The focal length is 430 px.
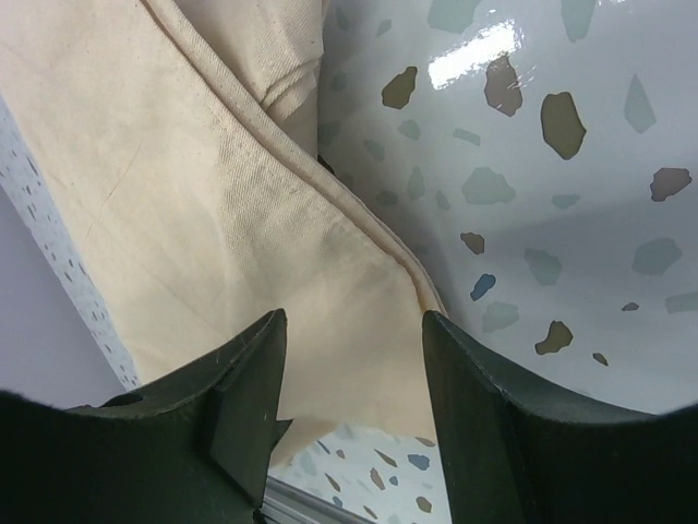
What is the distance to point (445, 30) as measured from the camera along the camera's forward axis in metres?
0.14

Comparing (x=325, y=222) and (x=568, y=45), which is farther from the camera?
(x=325, y=222)

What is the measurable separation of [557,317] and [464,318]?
0.134ft

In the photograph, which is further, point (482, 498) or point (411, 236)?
point (411, 236)

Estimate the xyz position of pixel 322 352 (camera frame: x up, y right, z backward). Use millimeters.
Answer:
(-39, -17, -201)

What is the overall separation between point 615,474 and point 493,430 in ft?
0.10

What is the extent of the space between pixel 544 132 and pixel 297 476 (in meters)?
0.38

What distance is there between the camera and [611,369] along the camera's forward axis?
0.515 feet

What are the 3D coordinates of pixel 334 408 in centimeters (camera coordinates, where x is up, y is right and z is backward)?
(-7.4, -1.2, -22.7)

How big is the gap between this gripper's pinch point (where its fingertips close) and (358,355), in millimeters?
62

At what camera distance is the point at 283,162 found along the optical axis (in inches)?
6.01

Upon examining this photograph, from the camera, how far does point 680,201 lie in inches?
4.78

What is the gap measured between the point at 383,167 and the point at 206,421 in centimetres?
13.5

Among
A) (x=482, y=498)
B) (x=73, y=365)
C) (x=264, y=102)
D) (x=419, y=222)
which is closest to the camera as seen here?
(x=482, y=498)

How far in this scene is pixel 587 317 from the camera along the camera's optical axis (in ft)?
0.51

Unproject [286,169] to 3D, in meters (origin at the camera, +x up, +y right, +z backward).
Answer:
(0.034, -0.025, -0.150)

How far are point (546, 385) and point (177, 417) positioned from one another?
66 millimetres

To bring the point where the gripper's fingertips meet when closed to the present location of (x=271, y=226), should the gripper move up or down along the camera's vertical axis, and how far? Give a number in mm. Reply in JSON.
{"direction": "up", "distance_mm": 34}

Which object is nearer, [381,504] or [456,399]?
[456,399]

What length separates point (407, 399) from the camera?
0.23m

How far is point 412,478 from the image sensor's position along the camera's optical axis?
0.28m

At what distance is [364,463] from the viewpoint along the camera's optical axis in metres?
0.31

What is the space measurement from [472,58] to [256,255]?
107 mm

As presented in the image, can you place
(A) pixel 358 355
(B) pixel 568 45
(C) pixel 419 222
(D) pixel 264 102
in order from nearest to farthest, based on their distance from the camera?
(B) pixel 568 45 → (D) pixel 264 102 → (C) pixel 419 222 → (A) pixel 358 355

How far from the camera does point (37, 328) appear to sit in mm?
699

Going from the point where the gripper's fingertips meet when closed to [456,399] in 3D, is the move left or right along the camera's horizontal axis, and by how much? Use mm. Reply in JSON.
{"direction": "right", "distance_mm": 24}

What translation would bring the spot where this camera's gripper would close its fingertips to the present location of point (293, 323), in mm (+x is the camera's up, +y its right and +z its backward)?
(-7, -27, -43)
